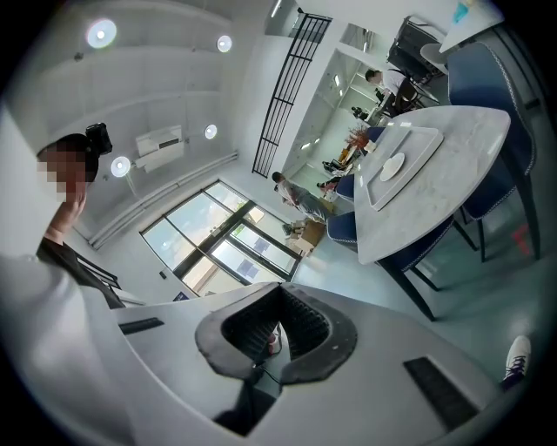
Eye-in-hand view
### Give me the depth of the spot at (303, 129). Reply in plain English.
Looking through the camera, the spot at (303, 129) is about 13.1 ft away.

### Check if the spot at (171, 212) is closer to camera than the spot at (202, 182). Yes or no?
Yes

### The spot at (294, 101) — depth? Reply in plain English.
The camera's distance to the spot at (294, 101) comes out to 10.4 ft.

### camera to the spot at (226, 261) distance pls
Reply in plain English.
The spot at (226, 261) sits 10.9 ft from the camera.

